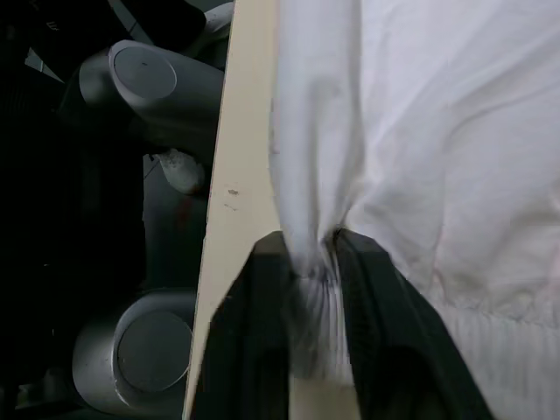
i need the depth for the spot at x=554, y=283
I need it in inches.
3 inches
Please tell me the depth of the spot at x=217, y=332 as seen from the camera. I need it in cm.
6 centimeters
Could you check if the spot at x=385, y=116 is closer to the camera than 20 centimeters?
yes
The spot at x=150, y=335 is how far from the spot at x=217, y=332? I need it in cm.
23 centimeters
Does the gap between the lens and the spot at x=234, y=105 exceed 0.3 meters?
no
